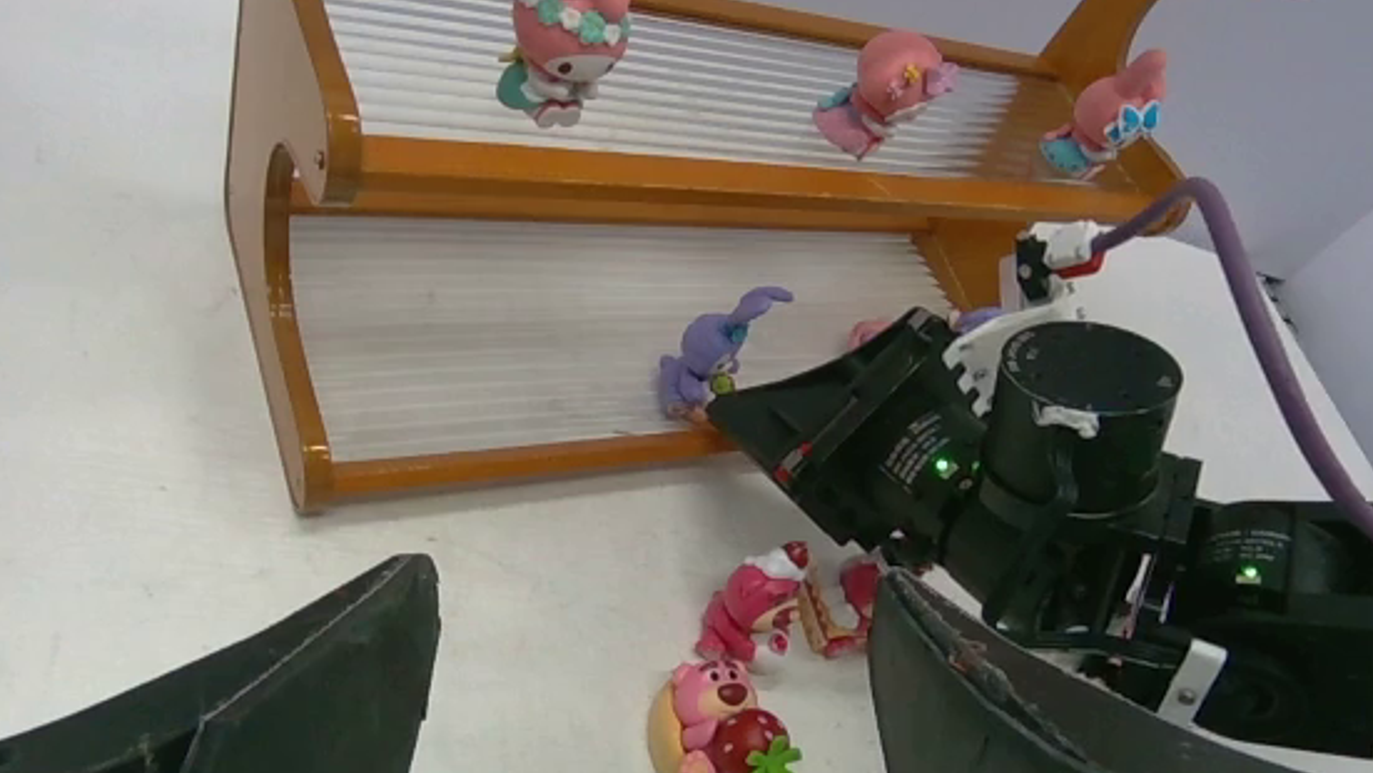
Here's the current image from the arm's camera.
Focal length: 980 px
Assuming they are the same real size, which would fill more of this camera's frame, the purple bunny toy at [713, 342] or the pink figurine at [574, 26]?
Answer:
the pink figurine
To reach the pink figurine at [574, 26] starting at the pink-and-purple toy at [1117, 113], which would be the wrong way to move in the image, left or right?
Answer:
right
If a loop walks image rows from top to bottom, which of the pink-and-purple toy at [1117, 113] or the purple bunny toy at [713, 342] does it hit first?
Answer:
the pink-and-purple toy
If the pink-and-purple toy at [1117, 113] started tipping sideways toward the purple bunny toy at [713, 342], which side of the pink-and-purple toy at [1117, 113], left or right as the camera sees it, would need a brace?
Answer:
left
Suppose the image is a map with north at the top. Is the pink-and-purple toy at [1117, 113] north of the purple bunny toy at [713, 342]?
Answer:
yes
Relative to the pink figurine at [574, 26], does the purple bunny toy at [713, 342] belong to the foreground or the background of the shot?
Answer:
the background
